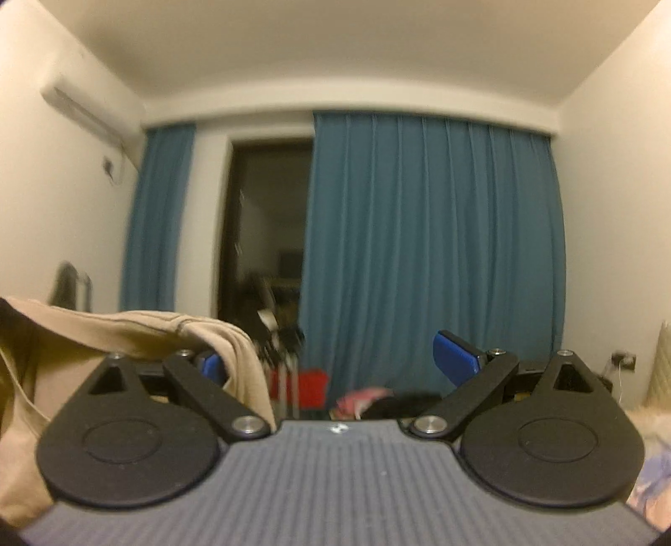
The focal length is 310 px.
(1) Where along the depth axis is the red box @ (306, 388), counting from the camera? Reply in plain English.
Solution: Roughly 4.7 feet from the viewpoint.
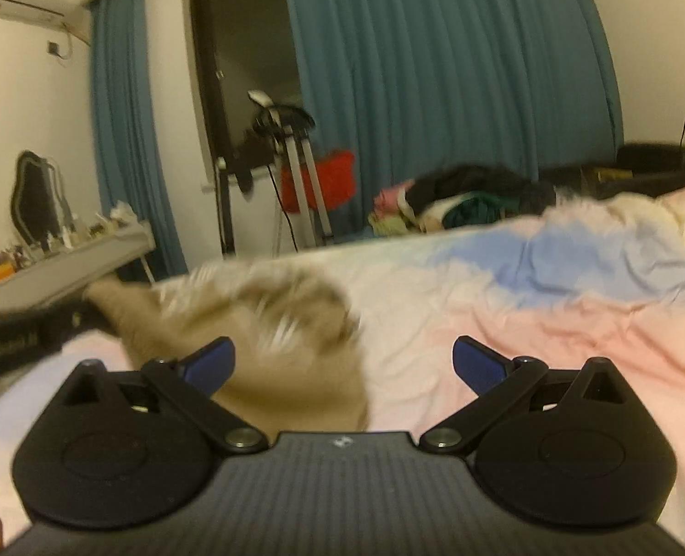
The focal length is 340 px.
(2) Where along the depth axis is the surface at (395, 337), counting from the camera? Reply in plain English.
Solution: Roughly 1.2 feet from the viewpoint.
